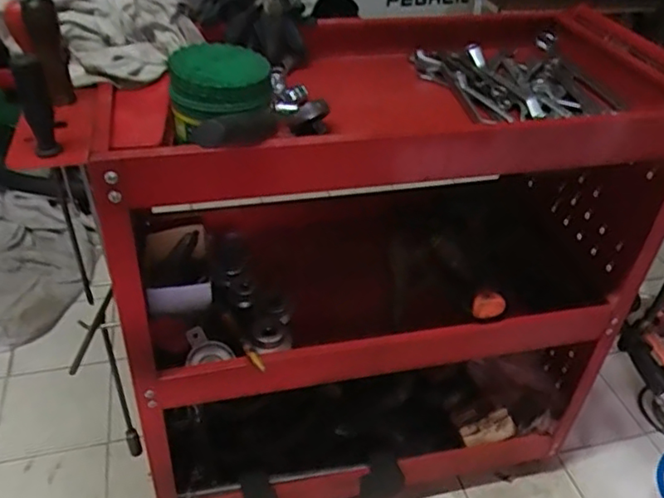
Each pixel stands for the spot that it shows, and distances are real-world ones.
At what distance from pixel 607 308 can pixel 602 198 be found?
0.166 meters

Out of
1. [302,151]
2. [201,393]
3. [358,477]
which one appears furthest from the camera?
[358,477]

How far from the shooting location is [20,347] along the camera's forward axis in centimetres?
132.7

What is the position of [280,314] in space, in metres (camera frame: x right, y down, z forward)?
(-0.069, 0.088, 0.823)

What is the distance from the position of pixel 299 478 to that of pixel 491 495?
363 millimetres

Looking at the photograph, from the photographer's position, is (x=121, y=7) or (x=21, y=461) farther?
(x=21, y=461)

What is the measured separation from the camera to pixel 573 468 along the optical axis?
115.8cm

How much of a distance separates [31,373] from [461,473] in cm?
89.9

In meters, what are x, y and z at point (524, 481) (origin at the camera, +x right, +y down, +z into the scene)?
(0.354, 0.428, 1.125)

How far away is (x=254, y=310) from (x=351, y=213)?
0.327 m

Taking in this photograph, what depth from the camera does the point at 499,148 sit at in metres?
0.650

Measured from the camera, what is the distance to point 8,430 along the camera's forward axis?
1202 mm

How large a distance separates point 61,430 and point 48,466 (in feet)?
0.306

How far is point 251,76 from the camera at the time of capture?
601 mm

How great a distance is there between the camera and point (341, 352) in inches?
30.33

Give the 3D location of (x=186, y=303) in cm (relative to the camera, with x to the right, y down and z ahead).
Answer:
(-20.5, 7.7, 86.3)

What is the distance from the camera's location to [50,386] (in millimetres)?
1268

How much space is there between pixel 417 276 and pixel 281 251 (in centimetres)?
22.0

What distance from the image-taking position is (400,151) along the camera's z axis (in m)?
0.623

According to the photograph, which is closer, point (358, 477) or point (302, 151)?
point (302, 151)

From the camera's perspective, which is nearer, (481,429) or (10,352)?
(481,429)

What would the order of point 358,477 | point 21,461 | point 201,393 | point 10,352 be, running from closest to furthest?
point 201,393 → point 358,477 → point 21,461 → point 10,352

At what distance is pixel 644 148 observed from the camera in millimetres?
696
